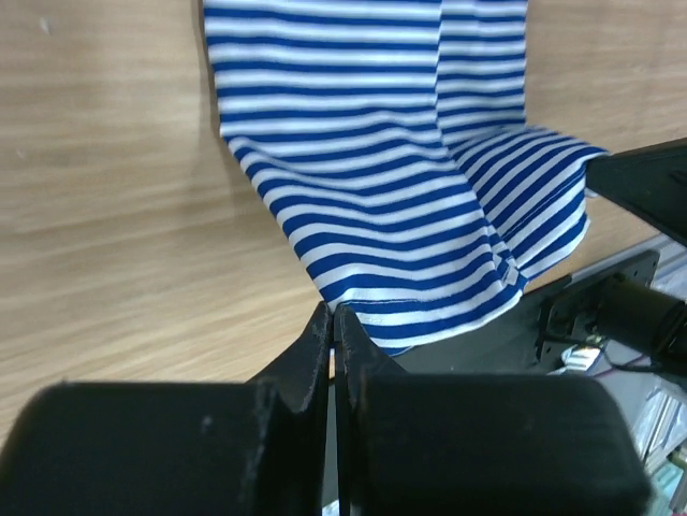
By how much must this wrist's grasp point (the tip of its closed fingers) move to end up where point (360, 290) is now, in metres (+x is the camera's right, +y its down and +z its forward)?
(0.009, -0.007, 0.008)

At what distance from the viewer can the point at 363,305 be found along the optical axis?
0.514ft

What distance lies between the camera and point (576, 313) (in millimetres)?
393

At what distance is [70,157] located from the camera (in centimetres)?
15.3

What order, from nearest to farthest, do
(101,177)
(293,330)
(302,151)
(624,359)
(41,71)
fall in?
(41,71), (101,177), (302,151), (293,330), (624,359)

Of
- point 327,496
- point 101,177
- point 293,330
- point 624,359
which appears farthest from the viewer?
point 624,359

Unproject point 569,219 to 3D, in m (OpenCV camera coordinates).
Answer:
(0.107, -0.019, 0.199)

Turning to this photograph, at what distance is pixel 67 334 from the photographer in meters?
0.17

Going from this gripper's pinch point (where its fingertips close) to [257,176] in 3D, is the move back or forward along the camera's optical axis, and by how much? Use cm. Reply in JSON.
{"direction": "forward", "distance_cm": 2.3}

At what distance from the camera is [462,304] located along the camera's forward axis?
0.585ft

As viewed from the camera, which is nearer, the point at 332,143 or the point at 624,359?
the point at 332,143

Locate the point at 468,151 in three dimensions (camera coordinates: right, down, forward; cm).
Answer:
(6.9, -6.0, 23.3)

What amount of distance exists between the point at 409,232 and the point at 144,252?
0.12 meters

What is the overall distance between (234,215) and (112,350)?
0.265ft

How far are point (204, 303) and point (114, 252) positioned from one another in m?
0.05

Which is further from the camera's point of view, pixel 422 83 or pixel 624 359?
pixel 624 359

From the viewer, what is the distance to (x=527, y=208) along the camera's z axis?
0.20 m

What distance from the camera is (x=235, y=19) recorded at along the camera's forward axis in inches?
6.40

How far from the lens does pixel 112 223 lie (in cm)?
16.8

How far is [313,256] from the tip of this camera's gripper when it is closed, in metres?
0.02

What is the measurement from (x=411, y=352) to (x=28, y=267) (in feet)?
0.74

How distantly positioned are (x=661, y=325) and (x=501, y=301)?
11.11 inches

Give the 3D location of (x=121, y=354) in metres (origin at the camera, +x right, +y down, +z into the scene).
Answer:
(-0.100, 0.042, 0.189)

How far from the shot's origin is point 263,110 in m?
0.18

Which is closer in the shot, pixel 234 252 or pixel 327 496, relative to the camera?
pixel 327 496

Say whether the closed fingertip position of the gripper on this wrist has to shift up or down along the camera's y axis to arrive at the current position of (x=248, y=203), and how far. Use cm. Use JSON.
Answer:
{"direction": "up", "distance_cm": 4.5}
